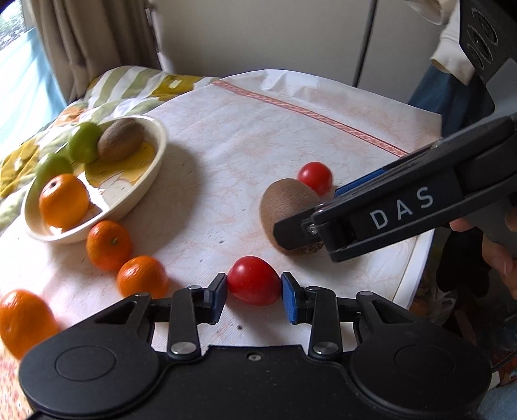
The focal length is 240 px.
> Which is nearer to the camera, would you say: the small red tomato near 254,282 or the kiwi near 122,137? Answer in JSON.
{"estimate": "small red tomato"}
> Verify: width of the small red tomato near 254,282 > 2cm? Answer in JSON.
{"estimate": true}
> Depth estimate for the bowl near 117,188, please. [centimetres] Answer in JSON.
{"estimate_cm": 22.3}
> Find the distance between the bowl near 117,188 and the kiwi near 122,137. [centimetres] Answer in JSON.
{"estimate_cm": 6.0}
